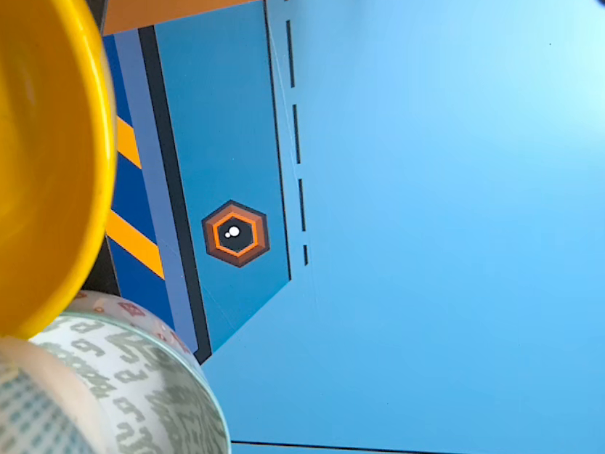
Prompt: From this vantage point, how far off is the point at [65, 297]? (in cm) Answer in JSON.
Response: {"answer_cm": 9.5}

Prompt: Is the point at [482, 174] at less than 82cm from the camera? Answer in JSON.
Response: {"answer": true}

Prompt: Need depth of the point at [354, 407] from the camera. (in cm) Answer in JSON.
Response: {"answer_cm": 40.7}

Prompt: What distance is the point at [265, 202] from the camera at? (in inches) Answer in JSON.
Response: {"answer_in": 13.1}

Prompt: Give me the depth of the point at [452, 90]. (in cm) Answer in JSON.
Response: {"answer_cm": 31.0}

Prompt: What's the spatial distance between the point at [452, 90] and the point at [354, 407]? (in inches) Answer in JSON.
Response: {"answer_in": 8.8}

